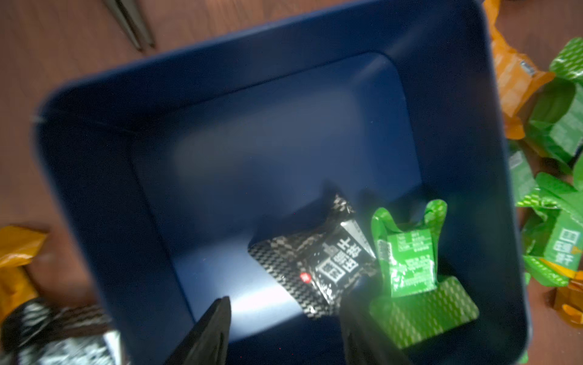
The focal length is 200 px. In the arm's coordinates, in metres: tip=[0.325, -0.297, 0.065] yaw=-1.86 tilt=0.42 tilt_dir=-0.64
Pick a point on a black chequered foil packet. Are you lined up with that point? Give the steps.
Black chequered foil packet: at (316, 261)
Going straight down, the gripper lands at: (279, 267)
Gap right in the image ≈ 0.022 m
Gap up in the image ≈ 0.006 m
Image right, in the arm's axes = (cos(yaw), sin(yaw)) = (cos(-1.86), sin(-1.86)) = (-0.285, -0.958)
Image up, in the arm's axes = (-sin(yaw), cos(yaw)) = (0.958, -0.285)
Move = gap right · image right + gap up · image up = 0.022 · (-0.285, -0.958) + 0.006 · (0.958, -0.285) = (-0.001, -0.023) m
Target = tip + move = (0.325, -0.297) + (-0.001, -0.023) = (0.324, -0.320) m
Distance to move = √((-0.001)² + (-0.023)²) = 0.023 m
Lined up (within 0.02 m)? 0.023 ≥ 0.02, so no
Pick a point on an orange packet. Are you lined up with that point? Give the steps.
Orange packet: at (521, 79)
Going straight down, the gripper lands at: (279, 267)
Gap right in the image ≈ 0.172 m
Gap up in the image ≈ 0.118 m
Image right, in the arm's axes = (cos(yaw), sin(yaw)) = (cos(-1.86), sin(-1.86)) = (-0.285, -0.958)
Image up, in the arm's axes = (-sin(yaw), cos(yaw)) = (0.958, -0.285)
Move = gap right · image right + gap up · image up = 0.172 · (-0.285, -0.958) + 0.118 · (0.958, -0.285) = (0.064, -0.198) m
Target = tip + move = (0.325, -0.297) + (0.064, -0.198) = (0.389, -0.495) m
Distance to move = √(0.064² + (-0.198)²) = 0.208 m
Lined up (within 0.02 m)? 0.208 ≥ 0.02, so no
